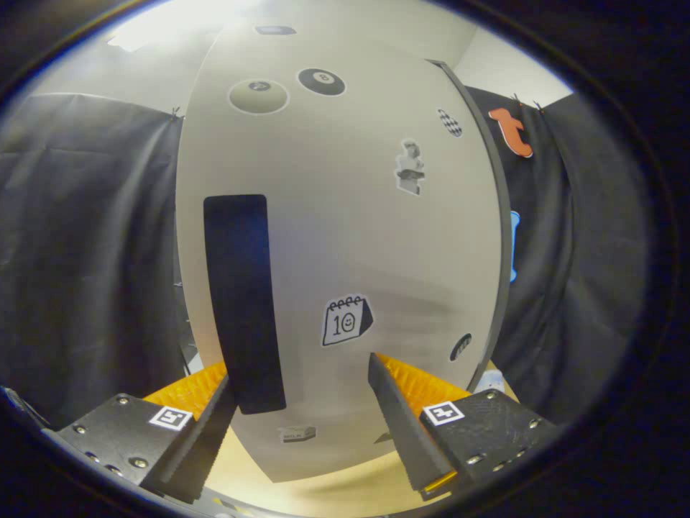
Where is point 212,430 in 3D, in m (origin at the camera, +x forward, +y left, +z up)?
(0.062, 0.053, -0.084)

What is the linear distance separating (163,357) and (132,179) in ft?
2.876

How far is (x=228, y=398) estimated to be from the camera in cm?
9.1

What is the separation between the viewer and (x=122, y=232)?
1.818 feet

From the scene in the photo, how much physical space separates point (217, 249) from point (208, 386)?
81 mm

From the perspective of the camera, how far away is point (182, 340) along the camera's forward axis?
0.832 meters

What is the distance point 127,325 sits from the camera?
56.9 cm

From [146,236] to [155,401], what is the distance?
0.924m

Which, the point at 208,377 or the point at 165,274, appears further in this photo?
the point at 165,274

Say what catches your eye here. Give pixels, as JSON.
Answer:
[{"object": "cabinet door", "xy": [346, 237]}, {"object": "light wooden bench", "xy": [274, 482]}, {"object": "tall dark handle", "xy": [242, 303]}]

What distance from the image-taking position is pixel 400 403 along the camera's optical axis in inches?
3.45

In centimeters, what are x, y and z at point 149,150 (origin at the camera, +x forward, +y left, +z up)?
(60.6, 75.9, 53.3)

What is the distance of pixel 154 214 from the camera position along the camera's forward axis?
69.2cm

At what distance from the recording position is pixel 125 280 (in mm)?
577

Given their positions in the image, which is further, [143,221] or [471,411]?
[143,221]

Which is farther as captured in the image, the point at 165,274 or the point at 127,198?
the point at 165,274

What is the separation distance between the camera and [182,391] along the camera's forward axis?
77 millimetres

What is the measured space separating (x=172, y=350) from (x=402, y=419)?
1.124 metres
